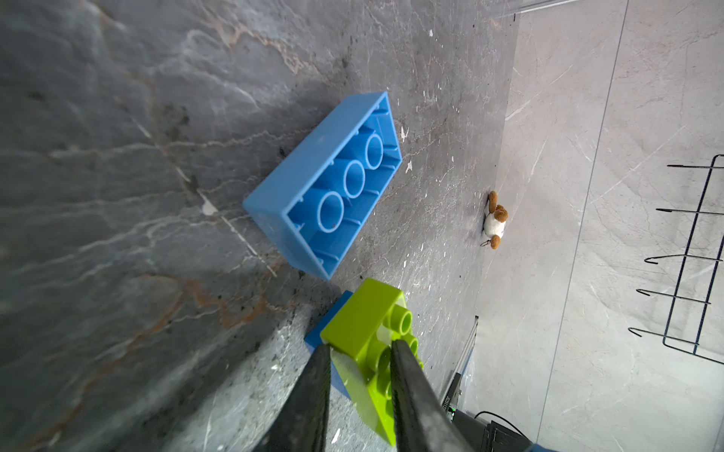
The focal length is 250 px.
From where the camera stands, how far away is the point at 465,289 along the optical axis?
46.6cm

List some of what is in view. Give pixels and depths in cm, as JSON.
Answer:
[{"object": "lime-green brick", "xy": [364, 332], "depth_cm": 9.6}]

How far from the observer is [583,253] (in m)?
0.563

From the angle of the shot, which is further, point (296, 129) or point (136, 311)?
point (296, 129)

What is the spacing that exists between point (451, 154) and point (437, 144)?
45mm

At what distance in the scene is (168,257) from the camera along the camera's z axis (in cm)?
6.6

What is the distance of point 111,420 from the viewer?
61mm

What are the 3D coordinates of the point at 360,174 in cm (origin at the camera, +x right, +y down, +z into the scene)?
(0.0, -1.5, 9.4)

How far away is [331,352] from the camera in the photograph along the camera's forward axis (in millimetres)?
100

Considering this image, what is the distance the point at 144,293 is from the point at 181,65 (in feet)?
0.177

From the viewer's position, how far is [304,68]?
93mm

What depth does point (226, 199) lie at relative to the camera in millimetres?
77

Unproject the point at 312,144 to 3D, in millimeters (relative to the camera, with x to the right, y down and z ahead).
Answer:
(-16, -23, 86)

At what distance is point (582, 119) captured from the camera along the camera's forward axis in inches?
21.40

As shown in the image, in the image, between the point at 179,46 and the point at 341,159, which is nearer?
the point at 179,46

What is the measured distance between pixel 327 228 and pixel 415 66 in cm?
13.7

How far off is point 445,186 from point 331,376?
0.658 feet

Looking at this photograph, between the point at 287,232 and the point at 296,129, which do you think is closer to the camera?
the point at 287,232
